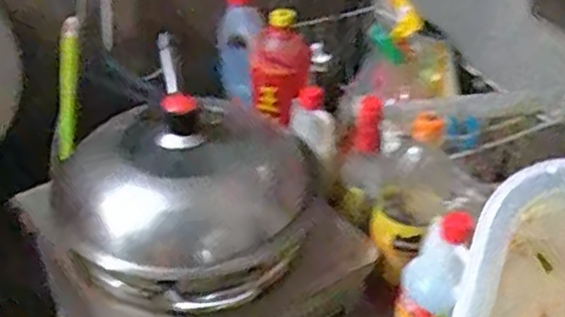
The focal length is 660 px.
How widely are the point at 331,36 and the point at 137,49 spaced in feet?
1.171

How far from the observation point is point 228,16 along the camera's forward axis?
45.12 inches

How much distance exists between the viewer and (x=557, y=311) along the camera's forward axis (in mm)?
438

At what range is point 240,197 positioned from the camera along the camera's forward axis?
0.763m

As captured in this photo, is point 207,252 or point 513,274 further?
point 207,252

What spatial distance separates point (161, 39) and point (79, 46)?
0.136 m

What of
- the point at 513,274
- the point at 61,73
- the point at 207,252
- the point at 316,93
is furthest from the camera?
the point at 61,73

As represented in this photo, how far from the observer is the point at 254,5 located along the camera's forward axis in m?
1.160

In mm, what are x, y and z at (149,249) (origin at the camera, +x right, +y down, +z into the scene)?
(-158, 108, 763)

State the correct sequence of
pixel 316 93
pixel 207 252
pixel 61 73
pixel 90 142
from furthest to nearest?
pixel 61 73 > pixel 316 93 > pixel 90 142 > pixel 207 252

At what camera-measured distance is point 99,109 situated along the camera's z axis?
1.191 meters

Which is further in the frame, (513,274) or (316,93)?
(316,93)

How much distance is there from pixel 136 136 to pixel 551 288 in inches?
20.93

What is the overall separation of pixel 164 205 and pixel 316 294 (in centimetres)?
22.2

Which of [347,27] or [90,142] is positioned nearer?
[90,142]

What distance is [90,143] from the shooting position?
83.8 centimetres

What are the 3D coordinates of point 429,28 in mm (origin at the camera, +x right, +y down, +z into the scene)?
(218, -194, 1018)

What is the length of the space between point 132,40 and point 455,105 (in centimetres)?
58.2

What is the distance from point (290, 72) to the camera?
955mm

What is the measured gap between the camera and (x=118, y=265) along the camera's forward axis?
2.452 ft

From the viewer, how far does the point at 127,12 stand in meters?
1.072

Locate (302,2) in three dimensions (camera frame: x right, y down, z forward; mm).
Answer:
(35, -278, 1196)

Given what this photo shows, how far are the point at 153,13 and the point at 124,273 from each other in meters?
0.540
